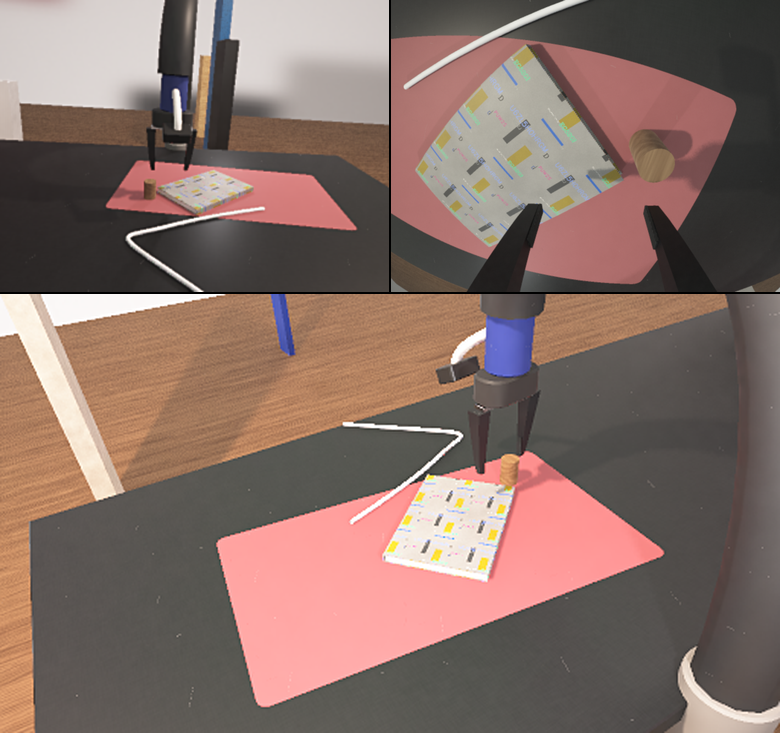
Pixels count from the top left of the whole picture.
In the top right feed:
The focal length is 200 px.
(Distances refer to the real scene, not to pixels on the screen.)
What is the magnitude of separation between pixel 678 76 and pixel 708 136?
65mm

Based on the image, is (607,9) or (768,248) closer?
(607,9)

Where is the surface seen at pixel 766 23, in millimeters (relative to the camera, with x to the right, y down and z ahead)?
(177, -125, 113)

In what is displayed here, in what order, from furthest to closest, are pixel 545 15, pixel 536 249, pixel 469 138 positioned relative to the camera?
pixel 536 249 > pixel 469 138 > pixel 545 15

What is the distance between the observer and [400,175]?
0.205m

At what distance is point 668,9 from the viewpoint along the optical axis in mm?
125

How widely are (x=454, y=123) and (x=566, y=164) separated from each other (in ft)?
0.368

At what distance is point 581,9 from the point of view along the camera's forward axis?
0.130 meters

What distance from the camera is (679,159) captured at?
17.6cm

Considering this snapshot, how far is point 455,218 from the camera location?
22.6cm

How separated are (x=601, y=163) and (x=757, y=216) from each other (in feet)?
0.866

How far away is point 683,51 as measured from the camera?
138 mm

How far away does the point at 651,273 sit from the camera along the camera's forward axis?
0.840 feet

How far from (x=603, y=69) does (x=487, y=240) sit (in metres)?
0.240

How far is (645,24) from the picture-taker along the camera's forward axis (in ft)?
0.433

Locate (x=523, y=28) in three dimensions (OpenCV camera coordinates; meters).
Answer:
(-0.052, -0.093, 0.137)

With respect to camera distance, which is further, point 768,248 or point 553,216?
point 768,248
